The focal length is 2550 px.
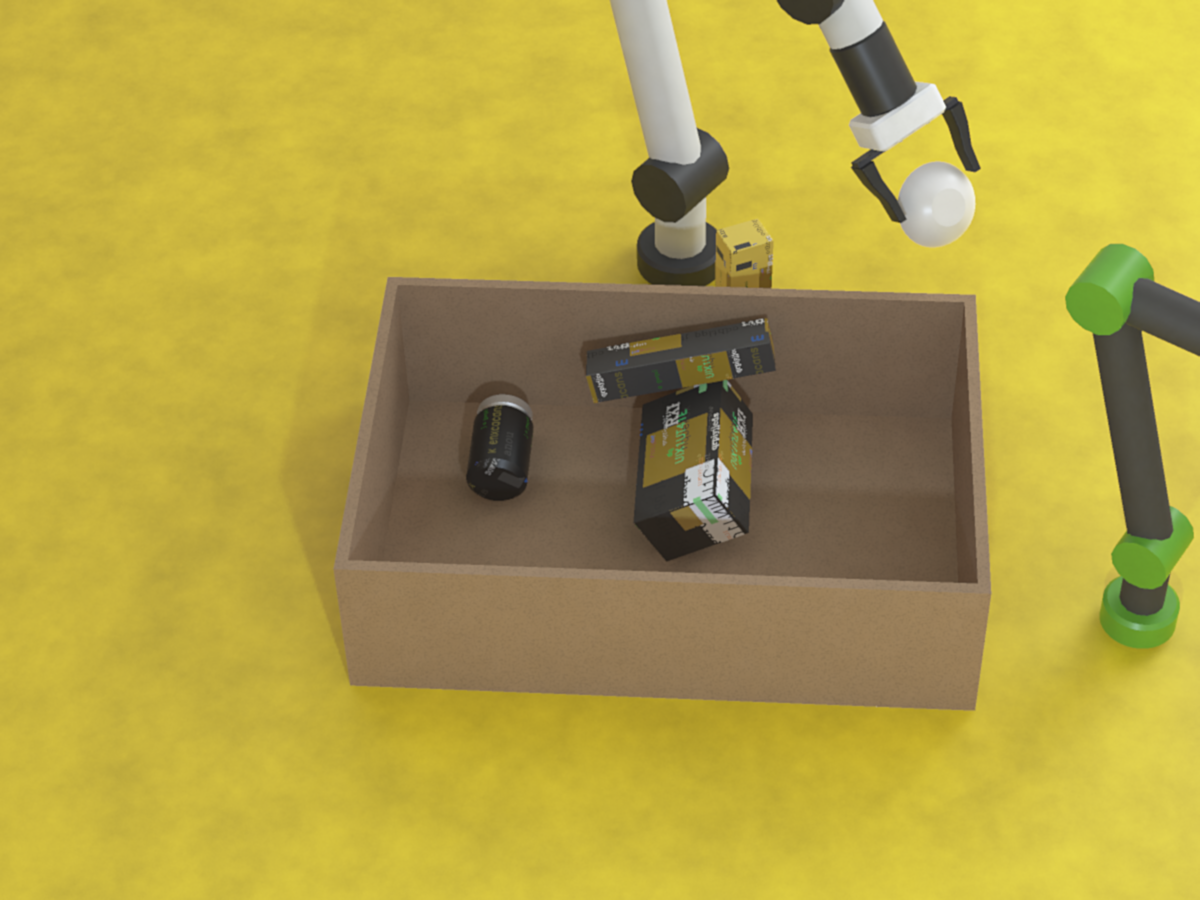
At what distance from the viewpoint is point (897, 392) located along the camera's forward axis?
2675mm

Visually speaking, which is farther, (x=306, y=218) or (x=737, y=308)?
(x=306, y=218)

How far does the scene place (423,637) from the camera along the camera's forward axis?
2406 millimetres

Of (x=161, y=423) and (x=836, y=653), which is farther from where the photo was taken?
(x=161, y=423)

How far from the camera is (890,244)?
289.6 cm

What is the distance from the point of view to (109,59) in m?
3.16

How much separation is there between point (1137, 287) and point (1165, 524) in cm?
27.1

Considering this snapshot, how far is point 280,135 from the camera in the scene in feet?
10.02

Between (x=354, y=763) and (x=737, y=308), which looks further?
(x=737, y=308)

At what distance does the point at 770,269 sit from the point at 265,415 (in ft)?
1.84

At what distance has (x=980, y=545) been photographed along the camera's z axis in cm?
234.8

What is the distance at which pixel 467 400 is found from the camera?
272.6 centimetres

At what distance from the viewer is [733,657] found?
7.863ft

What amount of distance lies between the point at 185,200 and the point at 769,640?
994 mm

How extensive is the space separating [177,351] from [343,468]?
0.872 ft

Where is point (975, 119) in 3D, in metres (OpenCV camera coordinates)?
(0.449, -0.395, 3.049)

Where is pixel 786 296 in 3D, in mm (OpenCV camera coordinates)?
(189, -156, 2588)
